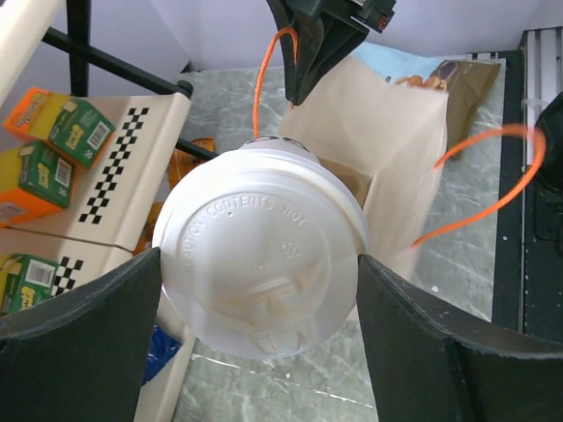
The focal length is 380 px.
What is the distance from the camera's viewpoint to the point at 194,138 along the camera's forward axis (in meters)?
0.810

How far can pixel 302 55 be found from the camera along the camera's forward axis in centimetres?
26.9

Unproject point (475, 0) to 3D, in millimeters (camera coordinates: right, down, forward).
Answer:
(326, -353, 638)

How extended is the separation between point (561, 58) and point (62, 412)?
0.805 metres

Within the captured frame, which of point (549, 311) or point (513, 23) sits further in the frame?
point (513, 23)

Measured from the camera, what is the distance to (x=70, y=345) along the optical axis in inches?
3.06

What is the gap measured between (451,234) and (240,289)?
0.491 m

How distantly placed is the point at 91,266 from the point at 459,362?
1.522ft

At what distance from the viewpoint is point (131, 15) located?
762 mm

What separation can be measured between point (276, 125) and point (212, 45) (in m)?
0.286

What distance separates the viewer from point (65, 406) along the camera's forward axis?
7.6 cm

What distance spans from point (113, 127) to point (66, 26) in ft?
0.447

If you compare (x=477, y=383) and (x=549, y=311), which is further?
(x=549, y=311)

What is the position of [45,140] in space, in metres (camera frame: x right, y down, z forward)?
(-0.304, -0.090, 0.481)

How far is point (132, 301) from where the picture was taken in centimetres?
11.1

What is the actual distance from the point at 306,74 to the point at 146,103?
1.128 ft

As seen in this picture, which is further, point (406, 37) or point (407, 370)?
point (406, 37)

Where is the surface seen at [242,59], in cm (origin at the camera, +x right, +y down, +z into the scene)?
(-9.2, -35.6, 89.3)

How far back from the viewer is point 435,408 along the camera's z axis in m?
0.075

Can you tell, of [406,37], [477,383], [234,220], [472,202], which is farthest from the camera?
[406,37]

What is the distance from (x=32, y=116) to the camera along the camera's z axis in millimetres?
504

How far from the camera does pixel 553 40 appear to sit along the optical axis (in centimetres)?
64.6

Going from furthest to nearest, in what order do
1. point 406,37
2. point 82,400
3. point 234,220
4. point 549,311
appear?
point 406,37 > point 549,311 > point 234,220 > point 82,400
